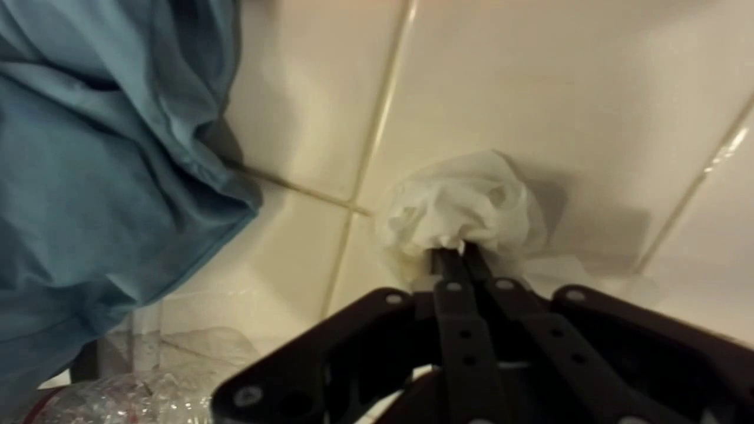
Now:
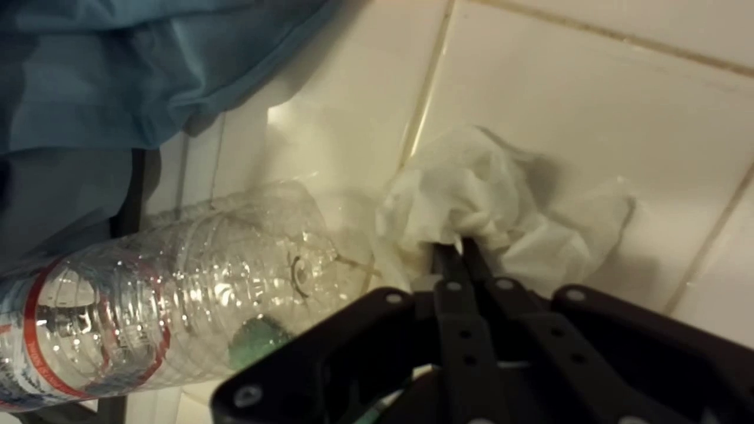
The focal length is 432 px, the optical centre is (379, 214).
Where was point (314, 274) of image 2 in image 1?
hidden
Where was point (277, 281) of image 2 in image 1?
hidden
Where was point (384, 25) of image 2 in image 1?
[288, 222]
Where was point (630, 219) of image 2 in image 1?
hidden
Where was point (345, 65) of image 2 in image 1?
[258, 247]
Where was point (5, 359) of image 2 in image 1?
out of view
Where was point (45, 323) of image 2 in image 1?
out of view
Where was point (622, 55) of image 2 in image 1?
hidden
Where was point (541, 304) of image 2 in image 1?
on the gripper
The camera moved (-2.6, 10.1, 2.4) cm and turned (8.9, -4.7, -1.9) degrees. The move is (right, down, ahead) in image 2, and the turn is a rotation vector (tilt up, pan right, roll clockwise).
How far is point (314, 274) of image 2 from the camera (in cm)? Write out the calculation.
Same point in image 1: hidden, so can't triangulate
Estimated depth ≈ 19.6 cm
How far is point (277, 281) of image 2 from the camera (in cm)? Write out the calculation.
Same point in image 1: hidden, so can't triangulate
Estimated depth ≈ 19.4 cm
